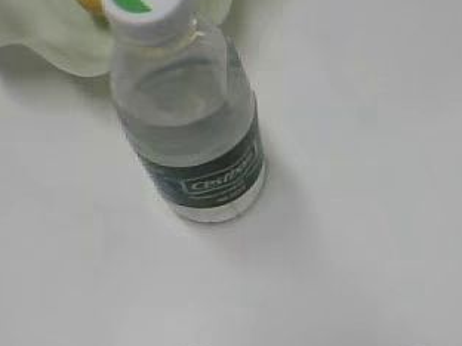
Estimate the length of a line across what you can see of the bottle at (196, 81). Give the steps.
Physical size ≈ 5.6 cm
Edge pixels: (119, 112), (240, 64)
Size in the image = √((240 − 119)² + (112 − 64)²) = 130 px
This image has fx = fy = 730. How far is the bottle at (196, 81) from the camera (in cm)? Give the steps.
Distance = focal length × physical size / size in the image = 730 × 5.6 / 130 = 31.4 cm
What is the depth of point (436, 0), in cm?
46.0
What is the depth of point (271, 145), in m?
0.43
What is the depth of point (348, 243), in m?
0.40
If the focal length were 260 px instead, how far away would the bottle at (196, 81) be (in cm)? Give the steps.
Distance = focal length × physical size / size in the image = 260 × 5.6 / 130 = 11.2 cm
